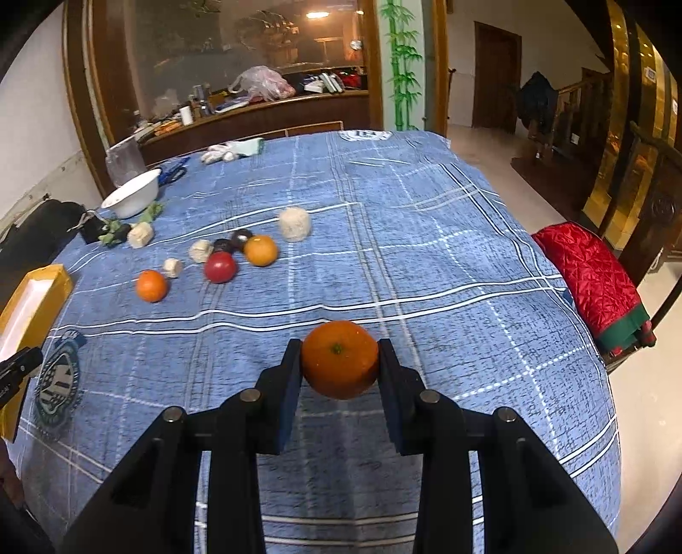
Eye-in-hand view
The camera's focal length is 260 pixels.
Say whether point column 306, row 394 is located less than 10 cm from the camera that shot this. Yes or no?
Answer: No.
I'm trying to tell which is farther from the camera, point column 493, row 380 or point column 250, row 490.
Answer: Point column 493, row 380, I'd say.
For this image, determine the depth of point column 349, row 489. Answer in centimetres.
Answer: Estimated at 11.3 cm.
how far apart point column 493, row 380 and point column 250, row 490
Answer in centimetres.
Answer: roughly 15.6 cm
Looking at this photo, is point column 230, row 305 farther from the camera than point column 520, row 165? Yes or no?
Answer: No.
